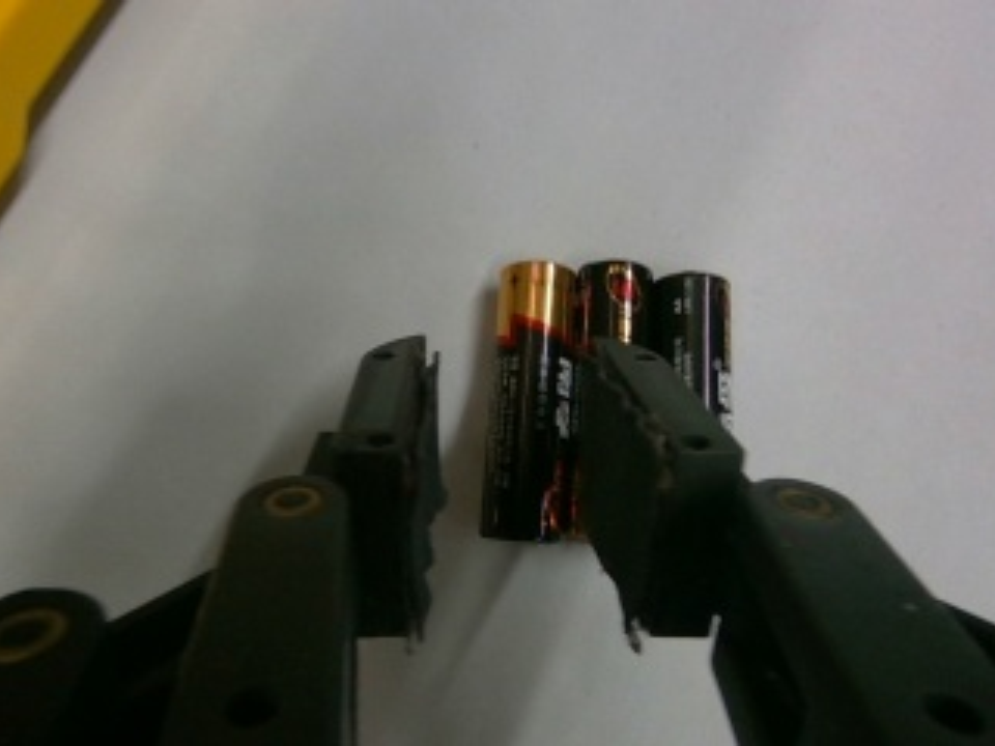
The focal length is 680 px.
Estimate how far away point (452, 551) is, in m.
0.120
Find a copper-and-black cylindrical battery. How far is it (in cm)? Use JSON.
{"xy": [530, 439], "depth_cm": 10.4}
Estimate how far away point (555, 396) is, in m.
0.108
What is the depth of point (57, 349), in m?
0.125
